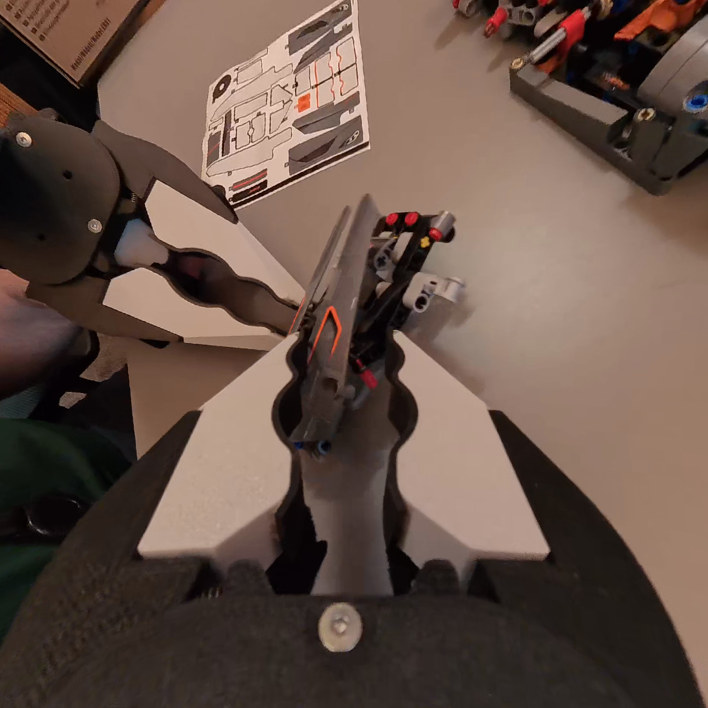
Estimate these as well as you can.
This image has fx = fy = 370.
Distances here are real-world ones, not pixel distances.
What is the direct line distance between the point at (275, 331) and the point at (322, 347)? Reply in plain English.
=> Measured point to point, the point at (275, 331) and the point at (322, 347) are 2.4 inches apart.
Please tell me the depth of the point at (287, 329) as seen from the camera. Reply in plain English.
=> The point at (287, 329) has a depth from the camera of 8.9 inches.
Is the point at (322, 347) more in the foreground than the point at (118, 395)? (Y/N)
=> Y
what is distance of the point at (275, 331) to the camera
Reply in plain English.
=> From the lens, the point at (275, 331) is about 7.7 inches away.
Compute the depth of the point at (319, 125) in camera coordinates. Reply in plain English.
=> The range from the camera to the point at (319, 125) is 10.6 inches.
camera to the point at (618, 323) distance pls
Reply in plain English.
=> The point at (618, 323) appears at a camera distance of 6.0 inches.
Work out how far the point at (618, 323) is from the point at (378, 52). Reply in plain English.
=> The point at (618, 323) and the point at (378, 52) sit about 9.5 inches from each other.
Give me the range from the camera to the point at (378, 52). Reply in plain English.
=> In this image, the depth of the point at (378, 52) is roughly 10.4 inches.
